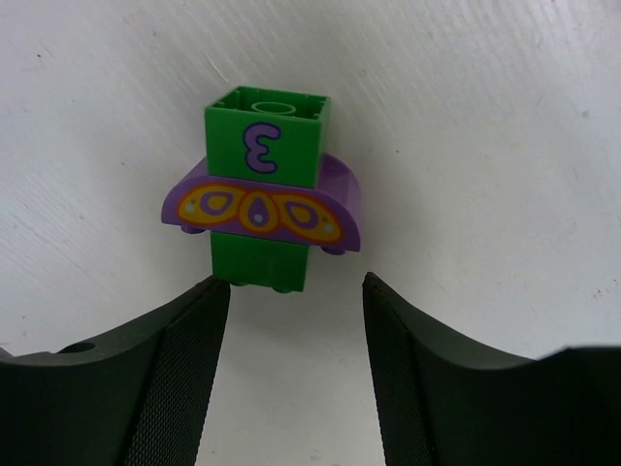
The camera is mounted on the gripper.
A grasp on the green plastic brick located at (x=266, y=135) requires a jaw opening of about 0.033 m.
